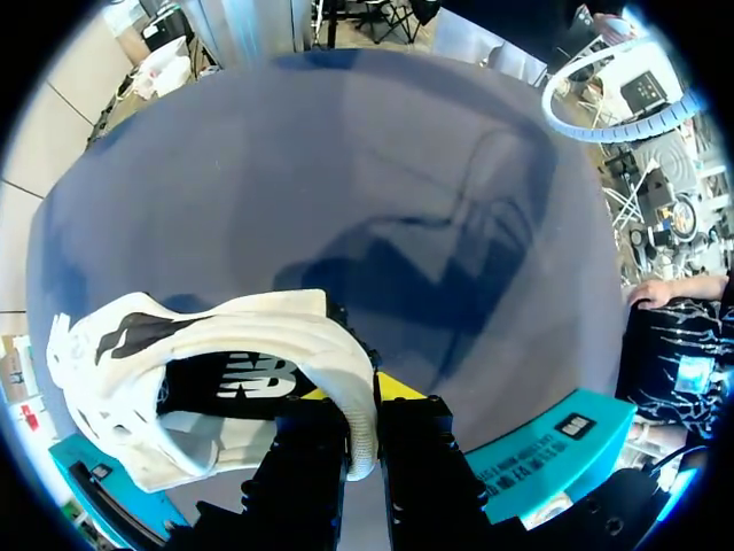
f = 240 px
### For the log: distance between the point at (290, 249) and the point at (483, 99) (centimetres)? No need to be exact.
Approximately 39 cm.

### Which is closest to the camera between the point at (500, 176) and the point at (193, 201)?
The point at (193, 201) is closest.

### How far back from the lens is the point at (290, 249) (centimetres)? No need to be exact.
Roughly 24 cm.

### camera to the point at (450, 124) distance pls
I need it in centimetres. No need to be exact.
27 cm or so.

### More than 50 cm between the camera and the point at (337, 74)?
No.

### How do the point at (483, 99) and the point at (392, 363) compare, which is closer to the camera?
The point at (392, 363) is nearer the lens.

